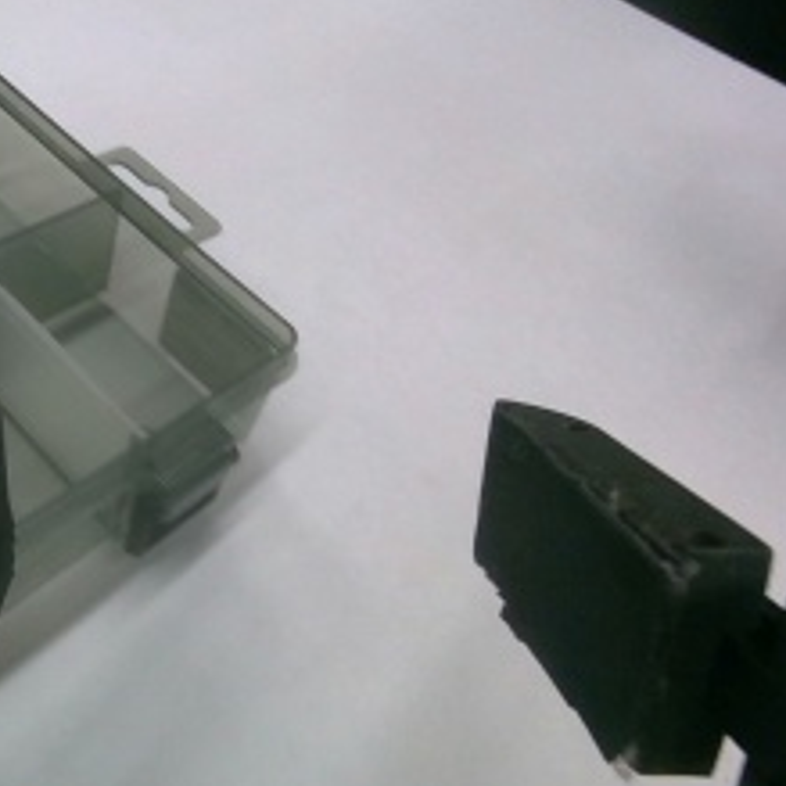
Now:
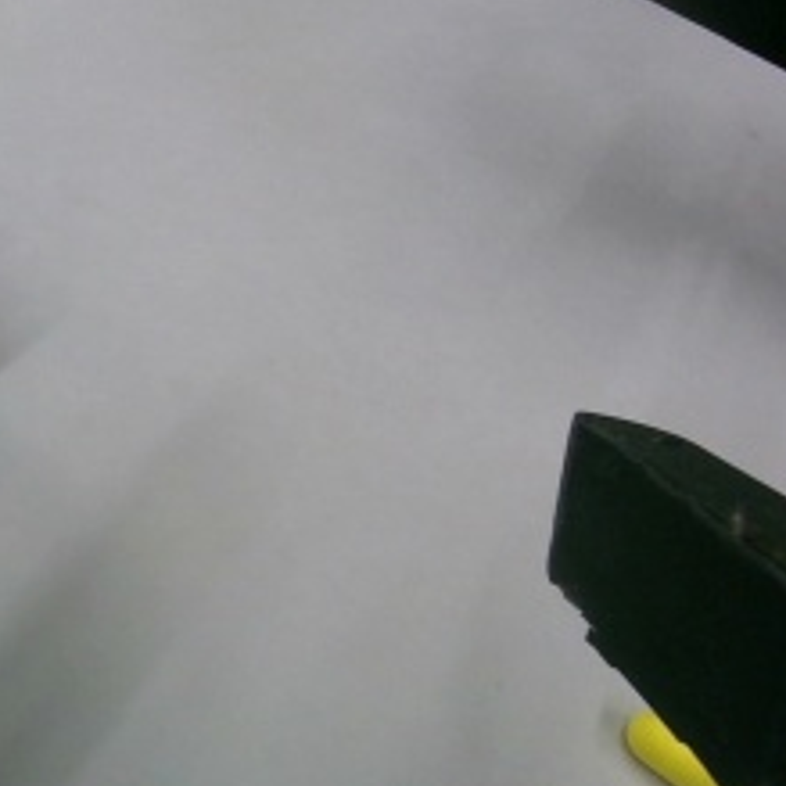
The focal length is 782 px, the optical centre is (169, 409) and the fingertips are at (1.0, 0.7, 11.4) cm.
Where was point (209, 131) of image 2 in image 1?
[439, 245]
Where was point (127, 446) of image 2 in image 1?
[393, 531]
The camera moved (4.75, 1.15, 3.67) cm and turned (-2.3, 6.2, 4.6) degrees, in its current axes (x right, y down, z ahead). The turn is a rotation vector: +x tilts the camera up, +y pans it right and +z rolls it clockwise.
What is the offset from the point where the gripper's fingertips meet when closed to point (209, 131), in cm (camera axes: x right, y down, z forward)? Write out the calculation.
Match in image 1: (439, 245)
Lens distortion: small
Corrected for the turn = (439, 245) rotated by (2.3, -6.2, -4.6) degrees = (335, 200)
Shift in x = 335 − 209 = 126 px
Pixels from centre = 335 − 169 = 166 px
Depth = (focal length × move right − pixels from centre × move ahead) ÷ shift = (782 × 4.75 − 166 × 3.67) ÷ 126 = (3714.5 − 609.22) ÷ 126 = 3105.28 ÷ 126 = 24.6 cm
Right of the camera = (x − centre x) × depth ÷ focal length = (209 − 169) × 24.6 ÷ 782 = 1.3 cm
Down from the camera = (y − centre y) × depth ÷ focal length = (131 − 409) × 24.6 ÷ 782 = -8.7 cm
From the fingertips = (right, down, depth) − fingertips = (1.3, -8.7, 24.6) − (1.0, 0.7, 11.4) = (0.3, -9.4, 13.2) cm
If I closed now, would that point be between the fingertips? no
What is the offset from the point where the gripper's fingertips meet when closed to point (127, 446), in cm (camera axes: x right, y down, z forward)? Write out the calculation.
Match in image 1: (393, 531)
Lens distortion: small
Corrected for the turn = (393, 531) rotated by (2.3, -6.2, -4.6) degrees = (311, 482)
Shift in x = 311 − 127 = 184 px
Pixels from centre = 311 − 169 = 142 px
Depth = (focal length × move right − pixels from centre × move ahead) ÷ shift = (782 × 4.75 − 142 × 3.67) ÷ 184 = (3714.5 − 521.14) ÷ 184 = 3193.36 ÷ 184 = 17.4 cm
Right of the camera = (x − centre x) × depth ÷ focal length = (127 − 169) × 17.4 ÷ 782 = -0.9 cm
Down from the camera = (y − centre y) × depth ÷ focal length = (446 − 409) × 17.4 ÷ 782 = 0.8 cm
From the fingertips = (right, down, depth) − fingertips = (-0.9, 0.8, 17.4) − (1.0, 0.7, 11.4) = (-1.9, 0.1, 6.0) cm
If I closed now, would that point be between the fingertips? no
